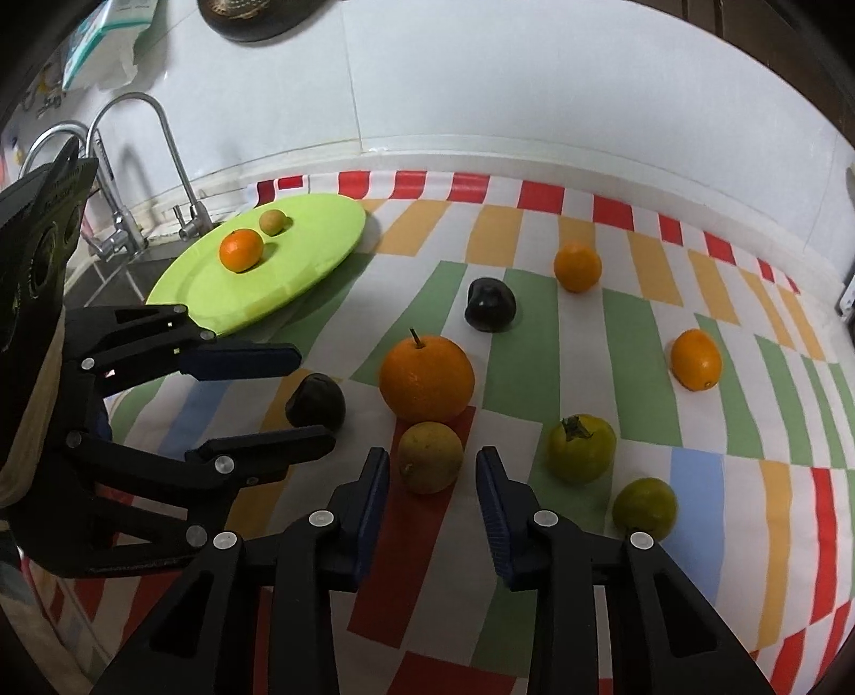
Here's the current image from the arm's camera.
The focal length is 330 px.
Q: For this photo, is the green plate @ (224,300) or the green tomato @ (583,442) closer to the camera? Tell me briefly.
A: the green tomato
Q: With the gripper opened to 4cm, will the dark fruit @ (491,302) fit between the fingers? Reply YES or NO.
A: YES
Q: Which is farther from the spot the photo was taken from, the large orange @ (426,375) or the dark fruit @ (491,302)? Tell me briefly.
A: the dark fruit
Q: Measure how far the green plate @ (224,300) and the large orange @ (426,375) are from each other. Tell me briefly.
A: Approximately 19.5cm.
